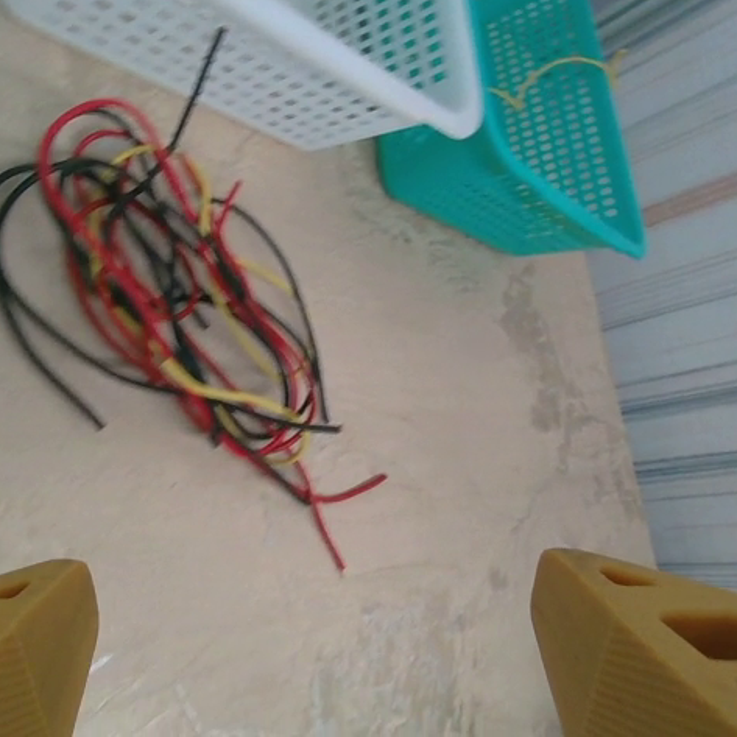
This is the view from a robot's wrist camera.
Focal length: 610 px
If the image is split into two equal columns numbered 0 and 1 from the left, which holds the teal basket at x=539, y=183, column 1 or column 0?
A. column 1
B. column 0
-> A
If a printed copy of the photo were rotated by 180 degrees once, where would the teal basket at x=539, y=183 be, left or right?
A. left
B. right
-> A
